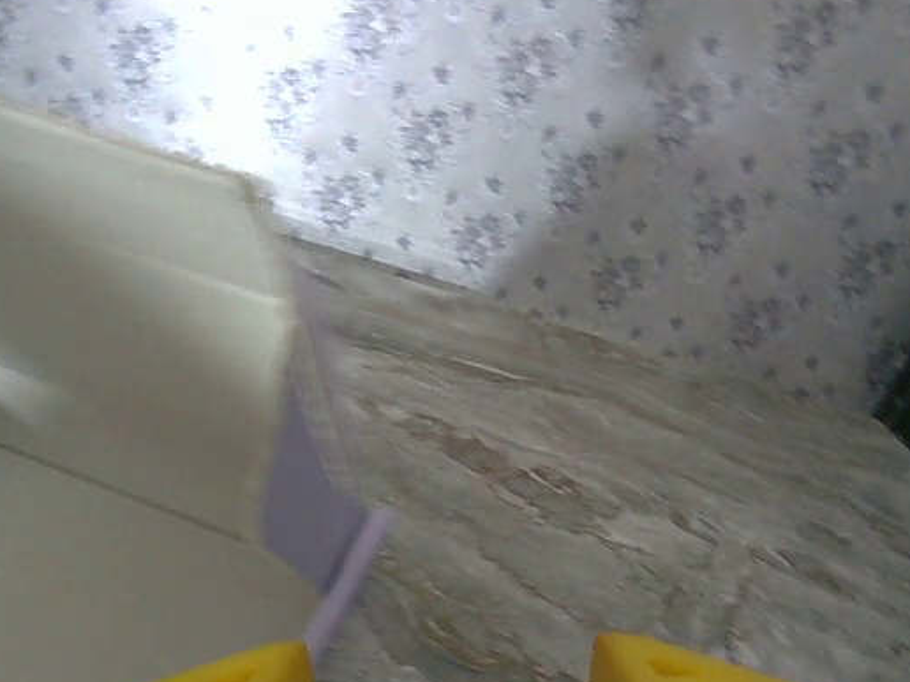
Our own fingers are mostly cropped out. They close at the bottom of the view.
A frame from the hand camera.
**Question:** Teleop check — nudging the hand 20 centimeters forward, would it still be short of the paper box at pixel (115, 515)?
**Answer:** No

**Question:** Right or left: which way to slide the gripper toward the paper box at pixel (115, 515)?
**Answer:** Left

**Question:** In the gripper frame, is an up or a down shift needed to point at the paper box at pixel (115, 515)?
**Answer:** Down

